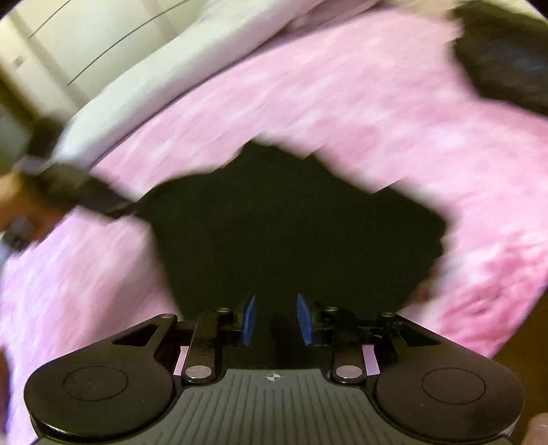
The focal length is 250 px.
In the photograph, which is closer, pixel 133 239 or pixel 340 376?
pixel 340 376

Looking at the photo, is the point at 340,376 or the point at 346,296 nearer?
the point at 340,376

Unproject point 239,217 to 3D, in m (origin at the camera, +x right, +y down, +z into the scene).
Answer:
(-0.032, -0.025, 0.295)

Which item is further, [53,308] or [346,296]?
[53,308]

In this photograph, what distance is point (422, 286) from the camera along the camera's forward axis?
0.208 meters

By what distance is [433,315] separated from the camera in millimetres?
193

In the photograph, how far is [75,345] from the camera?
13.48 inches

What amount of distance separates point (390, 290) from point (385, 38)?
64.0cm

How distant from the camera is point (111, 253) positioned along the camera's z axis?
0.413 m

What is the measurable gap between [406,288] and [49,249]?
82.0 cm

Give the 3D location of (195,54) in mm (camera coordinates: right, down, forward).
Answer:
(-200, -517, 567)

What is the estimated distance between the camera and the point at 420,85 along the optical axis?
33.6 centimetres

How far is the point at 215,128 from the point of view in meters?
0.469

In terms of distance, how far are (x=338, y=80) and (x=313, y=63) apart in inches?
4.53

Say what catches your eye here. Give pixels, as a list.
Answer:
- garment (295, 233)

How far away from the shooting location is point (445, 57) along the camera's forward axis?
13.84 inches

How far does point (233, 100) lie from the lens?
503 mm
